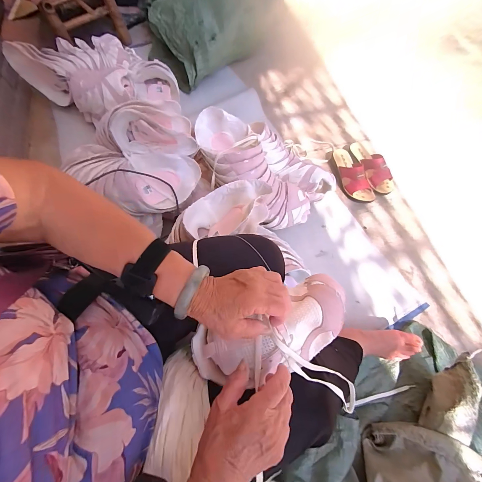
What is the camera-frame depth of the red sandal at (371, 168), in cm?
91.0
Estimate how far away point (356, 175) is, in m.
0.85
